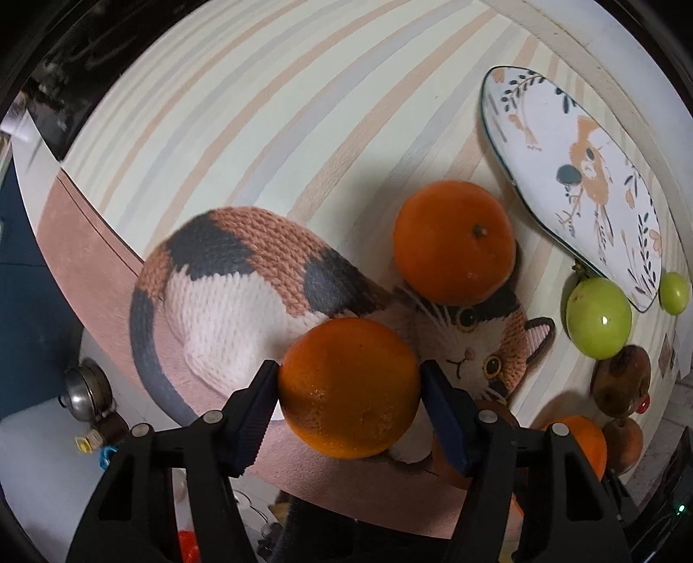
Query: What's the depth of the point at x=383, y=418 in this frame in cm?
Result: 9.3
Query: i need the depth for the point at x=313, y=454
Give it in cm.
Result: 14.6
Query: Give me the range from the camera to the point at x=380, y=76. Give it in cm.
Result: 14.3
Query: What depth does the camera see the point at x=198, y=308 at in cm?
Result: 14.2
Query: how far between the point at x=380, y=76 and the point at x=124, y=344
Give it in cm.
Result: 26.8
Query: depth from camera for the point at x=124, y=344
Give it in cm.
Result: 14.0
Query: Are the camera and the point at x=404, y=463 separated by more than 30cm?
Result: no
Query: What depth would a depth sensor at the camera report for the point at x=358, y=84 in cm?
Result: 14.2
